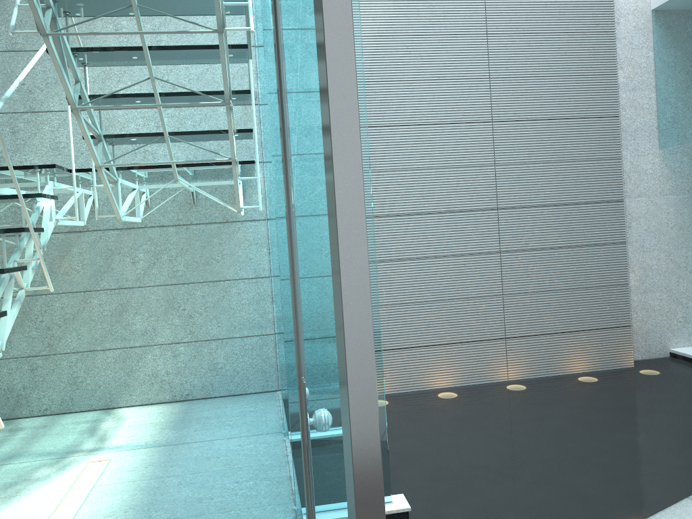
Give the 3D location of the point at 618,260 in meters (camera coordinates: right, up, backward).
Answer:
(2.01, -0.16, -4.42)

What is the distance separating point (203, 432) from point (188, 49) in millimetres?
2120

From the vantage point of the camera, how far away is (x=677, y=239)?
471cm

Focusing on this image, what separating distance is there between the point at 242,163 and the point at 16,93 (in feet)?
5.91

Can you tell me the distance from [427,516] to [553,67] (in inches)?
128

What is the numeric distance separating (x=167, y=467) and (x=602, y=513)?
6.52 ft

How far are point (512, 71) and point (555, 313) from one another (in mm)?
1772

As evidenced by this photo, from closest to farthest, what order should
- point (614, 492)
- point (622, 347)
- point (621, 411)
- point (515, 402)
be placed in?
point (614, 492), point (621, 411), point (515, 402), point (622, 347)

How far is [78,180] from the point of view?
11.7 feet

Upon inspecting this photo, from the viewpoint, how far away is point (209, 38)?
163 inches

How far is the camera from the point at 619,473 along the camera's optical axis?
2692 millimetres

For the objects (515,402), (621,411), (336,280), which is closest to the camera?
(336,280)

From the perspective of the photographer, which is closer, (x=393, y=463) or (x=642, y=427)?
(x=393, y=463)

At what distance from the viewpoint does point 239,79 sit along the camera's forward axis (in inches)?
164

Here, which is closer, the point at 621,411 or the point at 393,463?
the point at 393,463

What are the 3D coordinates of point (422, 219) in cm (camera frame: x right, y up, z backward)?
(54, 13, -420)

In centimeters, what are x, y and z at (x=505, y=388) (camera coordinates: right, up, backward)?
(110, -103, -412)

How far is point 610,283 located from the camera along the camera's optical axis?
441cm

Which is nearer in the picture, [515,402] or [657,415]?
[657,415]

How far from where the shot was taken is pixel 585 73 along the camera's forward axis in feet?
14.4

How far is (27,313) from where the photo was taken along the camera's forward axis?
3.97 meters

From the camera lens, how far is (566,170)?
4.35 meters

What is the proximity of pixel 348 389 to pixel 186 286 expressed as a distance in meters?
3.73
